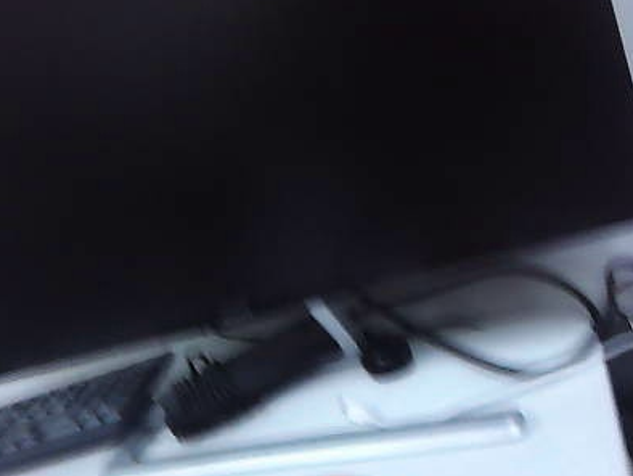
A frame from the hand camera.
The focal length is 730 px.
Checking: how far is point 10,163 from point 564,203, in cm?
Roughly 37.4 cm in a straight line.

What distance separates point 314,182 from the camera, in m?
It's about 0.458 m away.

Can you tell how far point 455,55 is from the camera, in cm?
Approximately 41.1 cm.

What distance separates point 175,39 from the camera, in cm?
It's roughly 45.3 cm from the lens.

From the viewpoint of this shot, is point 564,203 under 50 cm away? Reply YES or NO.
YES.

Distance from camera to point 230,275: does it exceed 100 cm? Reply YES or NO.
NO.

